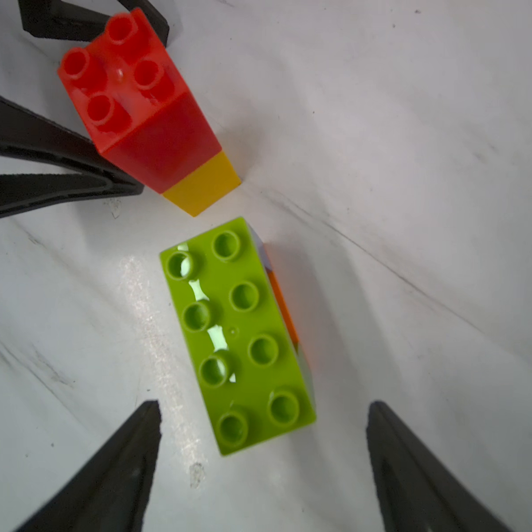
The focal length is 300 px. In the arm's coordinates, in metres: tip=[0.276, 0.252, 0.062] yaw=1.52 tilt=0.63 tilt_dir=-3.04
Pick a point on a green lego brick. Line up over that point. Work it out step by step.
Green lego brick: pixel (247, 359)
Where the gripper would land: (264, 424)
Offset right in the picture ≈ -0.005 m
Offset up in the picture ≈ 0.020 m
Picture right, in the arm's axes = (cos(yaw), sin(yaw)) = (cos(1.52), sin(1.52)) = (0.051, 0.999)
Picture up, in the arm's axes = (-sin(yaw), cos(yaw)) = (-0.999, 0.051)
Move = offset right · picture right + offset up · picture up = -0.005 · (0.051, 0.999) + 0.020 · (-0.999, 0.051) = (-0.020, -0.004) m
Target = tip + move = (0.276, 0.252) + (-0.020, -0.004) = (0.256, 0.248) m
Distance to move = √((-0.020)² + (-0.004)²) = 0.02040 m
Lined up before moving (within 0.02 m)? 0.02040 ≥ 0.02, so no
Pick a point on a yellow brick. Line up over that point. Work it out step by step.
Yellow brick: pixel (214, 178)
Where the gripper would land: (264, 424)
Offset right in the picture ≈ -0.028 m
Offset up in the picture ≈ 0.089 m
Picture right, in the arm's axes = (cos(yaw), sin(yaw)) = (cos(1.52), sin(1.52)) = (0.051, 0.999)
Picture up, in the arm's axes = (-sin(yaw), cos(yaw)) = (-0.999, 0.051)
Move = offset right · picture right + offset up · picture up = -0.028 · (0.051, 0.999) + 0.089 · (-0.999, 0.051) = (-0.090, -0.023) m
Target = tip + move = (0.276, 0.252) + (-0.090, -0.023) = (0.186, 0.229) m
Distance to move = √((-0.090)² + (-0.023)²) = 0.093 m
Lined up before moving (within 0.02 m)? 0.093 ≥ 0.02, so no
